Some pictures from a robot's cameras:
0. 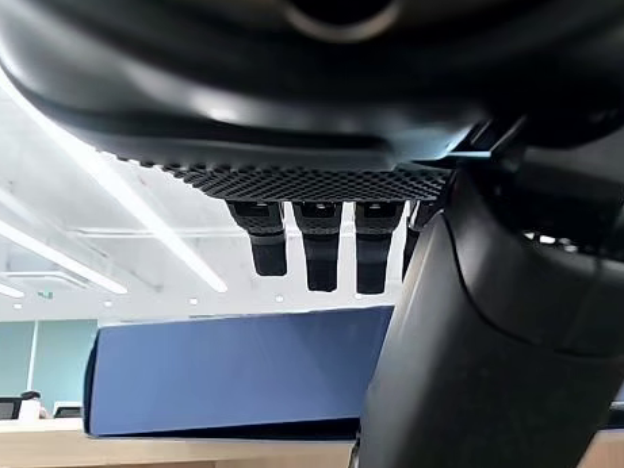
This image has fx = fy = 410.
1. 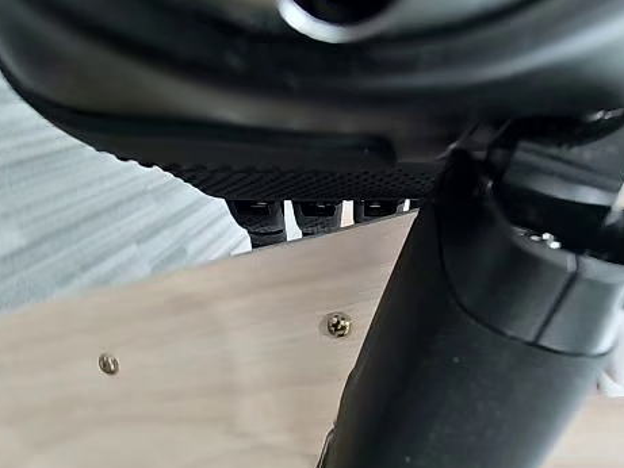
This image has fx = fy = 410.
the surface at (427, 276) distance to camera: 0.06 m
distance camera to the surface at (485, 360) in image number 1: 0.06 m
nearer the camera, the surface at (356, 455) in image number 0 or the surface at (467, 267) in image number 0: the surface at (467, 267) in image number 0
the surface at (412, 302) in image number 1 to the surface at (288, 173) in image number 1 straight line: 0.03 m
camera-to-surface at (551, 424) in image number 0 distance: 0.06 m
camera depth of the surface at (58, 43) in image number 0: 0.06 m
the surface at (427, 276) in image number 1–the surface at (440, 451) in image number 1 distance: 0.03 m
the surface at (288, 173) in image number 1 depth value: 0.08 m
